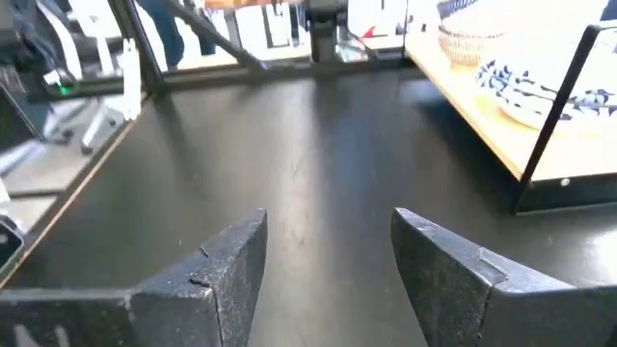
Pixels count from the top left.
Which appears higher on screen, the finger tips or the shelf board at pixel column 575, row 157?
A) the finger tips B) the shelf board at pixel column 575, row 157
B
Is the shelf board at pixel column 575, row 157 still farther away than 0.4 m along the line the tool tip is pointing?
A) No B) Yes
A
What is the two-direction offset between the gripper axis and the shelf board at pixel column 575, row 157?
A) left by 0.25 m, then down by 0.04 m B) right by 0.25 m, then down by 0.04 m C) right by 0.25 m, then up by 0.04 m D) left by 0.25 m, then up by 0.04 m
B
